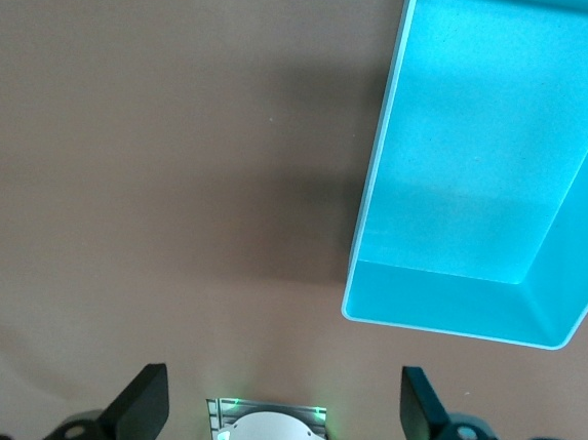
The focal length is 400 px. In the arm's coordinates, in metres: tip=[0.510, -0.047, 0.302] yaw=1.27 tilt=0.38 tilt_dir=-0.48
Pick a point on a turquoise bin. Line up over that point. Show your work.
Turquoise bin: pixel (500, 217)
Going straight down, the gripper lands at: (320, 155)
Error right in the picture ≈ 0.207 m
Error up in the picture ≈ -0.071 m
Picture right, in the arm's axes = (cos(yaw), sin(yaw)) = (cos(1.27), sin(1.27)) = (0.296, 0.955)
Picture up, in the arm's axes = (-sin(yaw), cos(yaw)) = (-0.955, 0.296)
Move = error right × picture right + error up × picture up = 0.207 × (0.296, 0.955) + (-0.071) × (-0.955, 0.296) = (0.129, 0.177) m
Goal = tip + move = (0.510, -0.047) + (0.129, 0.177) = (0.639, 0.130) m
Length of the move = √(0.129² + 0.177²) = 0.219 m
Lined up already (within 0.02 m)? 0.219 ≥ 0.02, so no
